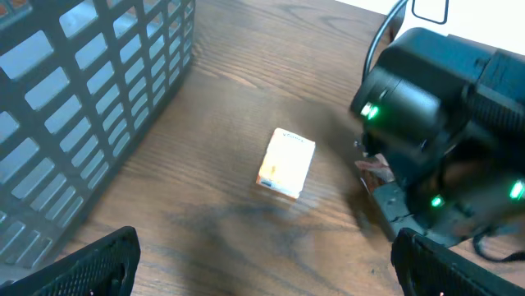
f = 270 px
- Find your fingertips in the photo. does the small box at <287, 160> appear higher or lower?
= higher
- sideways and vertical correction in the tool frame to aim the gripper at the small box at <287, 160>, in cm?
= 2.7 to the right / 7.7 down
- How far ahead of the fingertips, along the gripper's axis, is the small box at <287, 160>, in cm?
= 20.3
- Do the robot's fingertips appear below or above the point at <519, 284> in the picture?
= above
